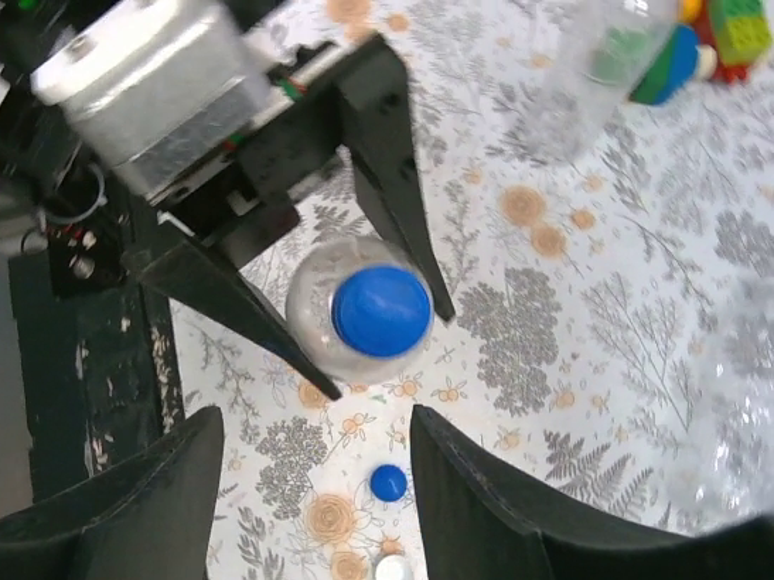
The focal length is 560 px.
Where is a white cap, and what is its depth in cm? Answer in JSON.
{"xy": [392, 572], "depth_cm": 44.4}
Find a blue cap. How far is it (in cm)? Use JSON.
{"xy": [382, 304], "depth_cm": 17.2}
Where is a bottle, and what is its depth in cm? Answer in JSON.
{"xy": [611, 41], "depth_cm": 37.4}
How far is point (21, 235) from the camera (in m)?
0.54
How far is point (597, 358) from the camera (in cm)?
47.1
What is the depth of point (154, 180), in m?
0.13
